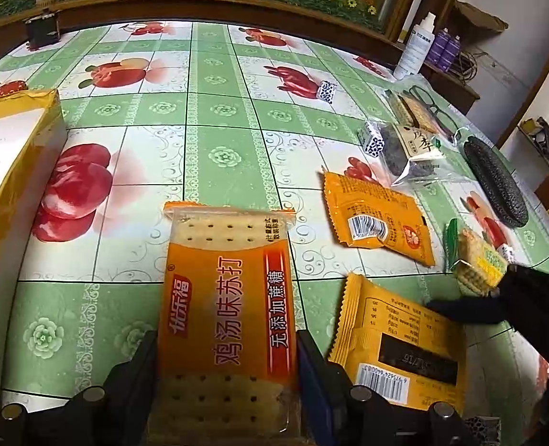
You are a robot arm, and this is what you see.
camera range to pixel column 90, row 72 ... 10 in
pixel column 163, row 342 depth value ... 4 in
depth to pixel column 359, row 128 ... 12 in
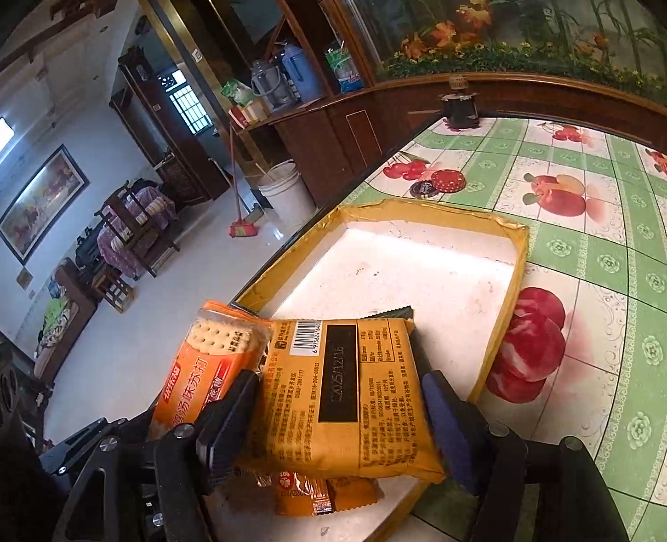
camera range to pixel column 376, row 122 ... 49 in
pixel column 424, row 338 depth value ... 7 in
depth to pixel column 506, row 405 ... 5 in
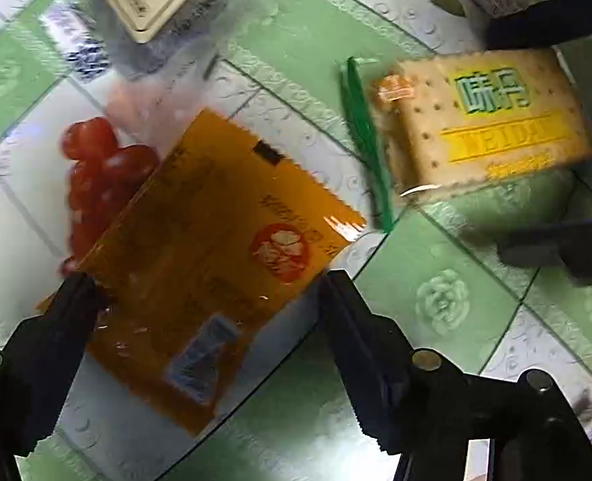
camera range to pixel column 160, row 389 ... 5 in
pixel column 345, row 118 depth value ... 6 in
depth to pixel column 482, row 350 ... 5 in
